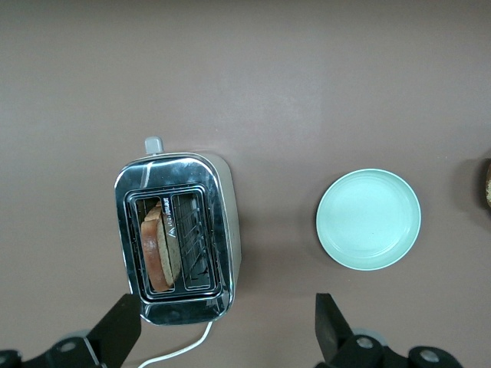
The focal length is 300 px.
The direction the pale green plate at pixel (369, 212) must move sideways to be horizontally centred in the image is left.
The horizontal direction the pale green plate at pixel (369, 212) must move in the image to reach the toaster is left.
